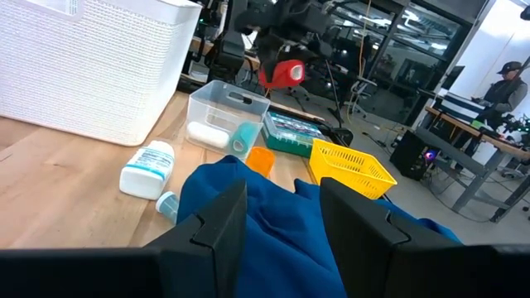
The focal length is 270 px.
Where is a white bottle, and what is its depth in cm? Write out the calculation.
Position in the image: (146, 172)
Edges: (130, 160), (167, 179)
Size in pixels = sqrt((167 - 130)^2 + (179 - 160)^2) = 42 px
True size: about 4.8 cm
Depth = focal length * true size / size in pixels = 270 * 4.8 / 42 = 30.9 cm
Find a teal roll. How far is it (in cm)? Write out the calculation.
Position in the image: (245, 133)
Edges: (233, 134), (252, 144)
Size in pixels = sqrt((252 - 233)^2 + (144 - 134)^2) = 21 px
True size: about 3.9 cm
Depth = focal length * true size / size in pixels = 270 * 3.9 / 21 = 50.1 cm
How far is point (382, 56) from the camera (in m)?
4.68
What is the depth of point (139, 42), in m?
0.34
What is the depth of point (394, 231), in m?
0.06
